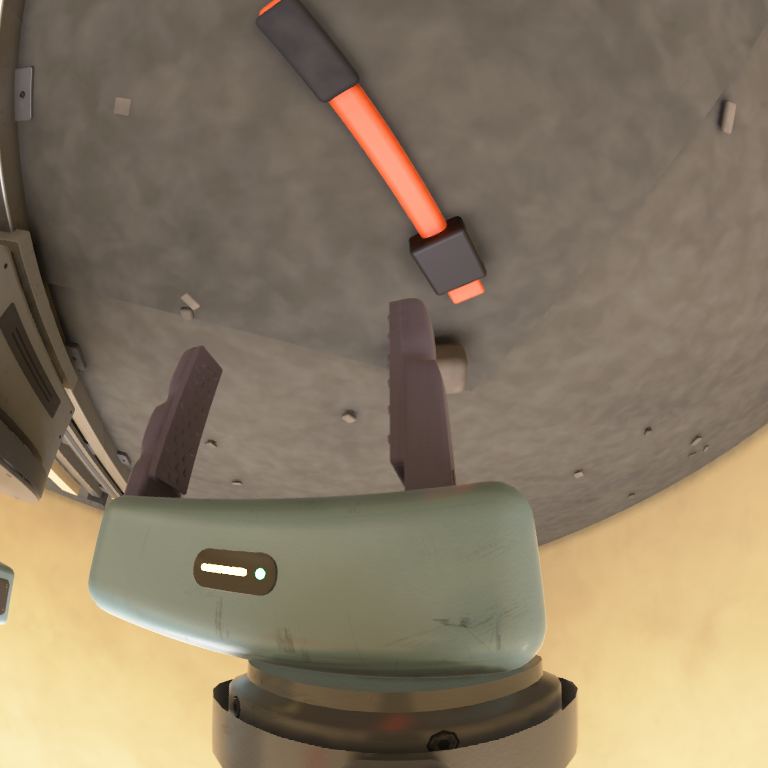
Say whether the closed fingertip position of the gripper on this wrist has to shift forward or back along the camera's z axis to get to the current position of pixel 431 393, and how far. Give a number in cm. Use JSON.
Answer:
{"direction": "back", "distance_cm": 3.2}

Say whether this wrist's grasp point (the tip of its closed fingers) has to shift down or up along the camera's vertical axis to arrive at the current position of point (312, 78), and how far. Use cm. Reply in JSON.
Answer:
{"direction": "up", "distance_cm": 19.3}

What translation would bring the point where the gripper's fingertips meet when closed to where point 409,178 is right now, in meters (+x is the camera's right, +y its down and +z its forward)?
(0.018, -0.143, 0.138)

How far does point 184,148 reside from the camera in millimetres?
230

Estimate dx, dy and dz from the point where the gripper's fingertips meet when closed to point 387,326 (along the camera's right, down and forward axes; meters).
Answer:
(0.001, -0.045, 0.290)

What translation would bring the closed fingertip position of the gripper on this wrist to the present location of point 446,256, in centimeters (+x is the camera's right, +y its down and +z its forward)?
(5.3, -9.2, 18.5)

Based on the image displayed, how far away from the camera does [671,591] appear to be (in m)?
0.817

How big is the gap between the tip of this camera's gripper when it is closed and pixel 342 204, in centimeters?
22.3

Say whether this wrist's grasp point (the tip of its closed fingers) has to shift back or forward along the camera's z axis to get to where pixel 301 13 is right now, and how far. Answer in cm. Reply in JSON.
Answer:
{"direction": "forward", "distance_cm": 2.6}

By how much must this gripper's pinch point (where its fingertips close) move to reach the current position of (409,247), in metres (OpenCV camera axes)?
(0.020, -0.103, 0.193)

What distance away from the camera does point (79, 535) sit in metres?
1.170

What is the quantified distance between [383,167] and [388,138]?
25 mm

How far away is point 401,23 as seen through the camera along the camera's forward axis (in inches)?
6.41

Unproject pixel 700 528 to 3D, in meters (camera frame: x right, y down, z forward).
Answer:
(1.064, 0.486, 0.806)

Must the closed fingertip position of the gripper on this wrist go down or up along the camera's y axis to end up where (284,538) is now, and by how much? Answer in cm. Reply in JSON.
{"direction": "down", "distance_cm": 4.8}

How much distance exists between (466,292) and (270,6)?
30.6 centimetres

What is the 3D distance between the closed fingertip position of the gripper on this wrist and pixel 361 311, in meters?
0.279

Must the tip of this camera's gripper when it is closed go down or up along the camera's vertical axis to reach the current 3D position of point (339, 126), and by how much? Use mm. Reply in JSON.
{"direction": "up", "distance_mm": 181}

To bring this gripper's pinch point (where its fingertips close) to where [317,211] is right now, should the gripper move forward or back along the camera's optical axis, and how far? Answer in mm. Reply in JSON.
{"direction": "forward", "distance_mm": 176}

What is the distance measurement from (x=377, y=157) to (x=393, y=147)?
15 mm
